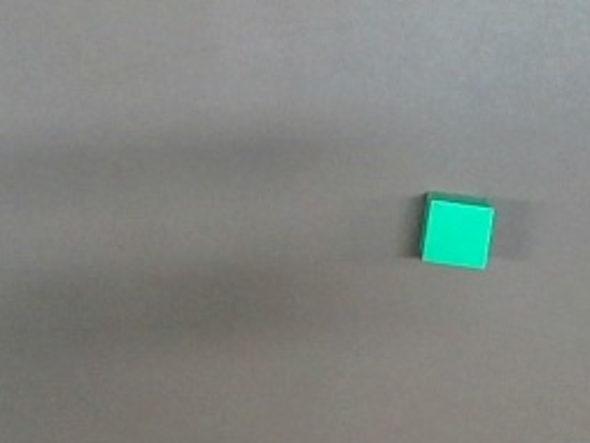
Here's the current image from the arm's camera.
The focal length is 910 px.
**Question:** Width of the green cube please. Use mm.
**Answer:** Roughly 38 mm

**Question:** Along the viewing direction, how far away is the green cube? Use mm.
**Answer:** Roughly 498 mm

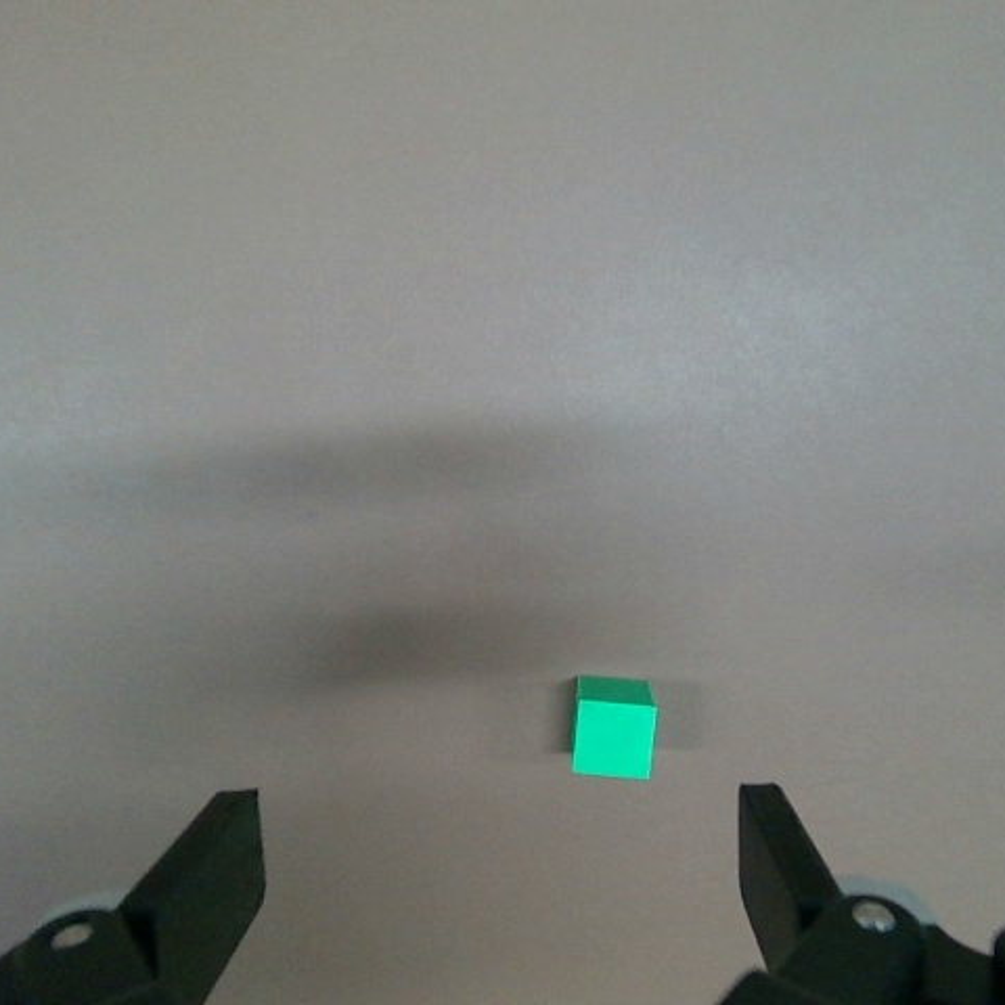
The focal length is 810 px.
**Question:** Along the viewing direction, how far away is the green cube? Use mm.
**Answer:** Roughly 366 mm

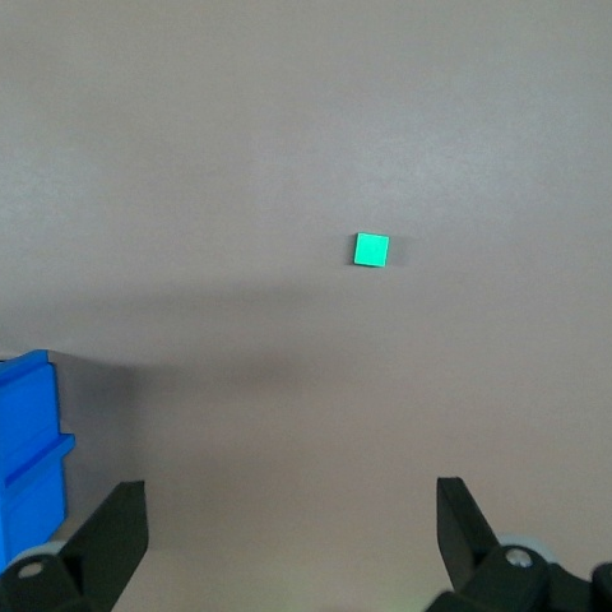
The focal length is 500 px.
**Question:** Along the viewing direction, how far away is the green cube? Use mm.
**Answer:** Roughly 566 mm

